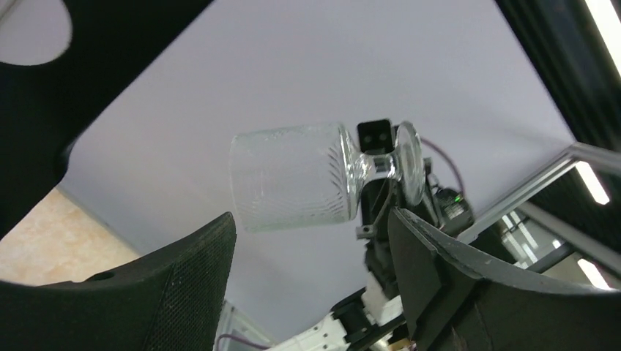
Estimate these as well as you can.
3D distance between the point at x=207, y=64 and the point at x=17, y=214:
64 cm.
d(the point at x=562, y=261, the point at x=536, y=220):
64 cm.
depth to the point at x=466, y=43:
67 cm.
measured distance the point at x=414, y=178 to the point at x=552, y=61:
281 cm.
